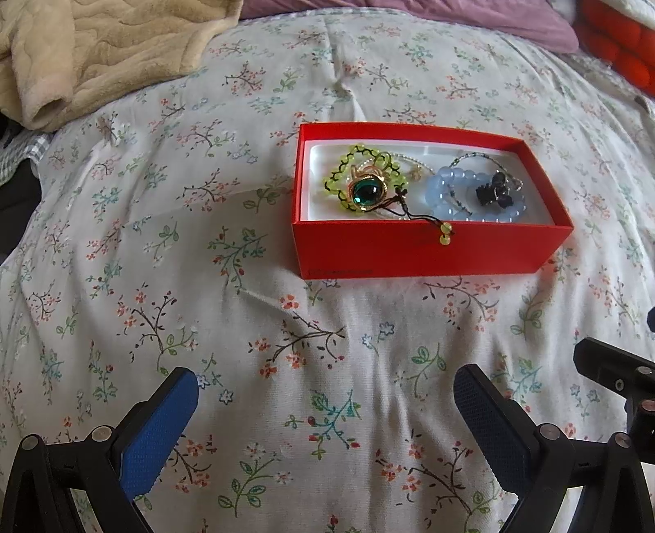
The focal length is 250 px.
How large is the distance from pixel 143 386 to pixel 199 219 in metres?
0.134

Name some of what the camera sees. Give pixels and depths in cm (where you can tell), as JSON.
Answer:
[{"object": "red box", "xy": [425, 250], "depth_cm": 16.6}, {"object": "yellow-green bead bracelet", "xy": [348, 165]}, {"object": "beige blanket", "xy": [94, 49]}, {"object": "green-stone gold ring", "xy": [366, 192]}, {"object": "pale blue bead bracelet", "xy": [449, 192]}]

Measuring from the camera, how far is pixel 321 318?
0.182 metres

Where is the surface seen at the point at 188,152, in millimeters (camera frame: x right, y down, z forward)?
(-143, -126, 266)

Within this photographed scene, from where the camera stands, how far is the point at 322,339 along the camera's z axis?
0.175m

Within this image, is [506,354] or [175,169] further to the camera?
[175,169]

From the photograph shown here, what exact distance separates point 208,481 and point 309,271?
0.145 metres

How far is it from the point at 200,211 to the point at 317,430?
0.184m

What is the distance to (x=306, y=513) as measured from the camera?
4.93 inches

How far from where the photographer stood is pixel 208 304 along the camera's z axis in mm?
188

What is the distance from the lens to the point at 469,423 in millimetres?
89

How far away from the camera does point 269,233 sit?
20.7cm

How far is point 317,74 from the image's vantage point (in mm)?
311

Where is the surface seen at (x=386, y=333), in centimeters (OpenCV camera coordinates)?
(3.5, 3.5, 17.8)

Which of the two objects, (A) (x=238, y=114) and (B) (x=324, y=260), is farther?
(A) (x=238, y=114)

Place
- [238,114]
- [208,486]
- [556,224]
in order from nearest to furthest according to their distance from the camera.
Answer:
[208,486], [556,224], [238,114]

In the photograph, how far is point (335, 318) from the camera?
18.2cm

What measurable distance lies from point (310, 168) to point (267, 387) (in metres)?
0.139
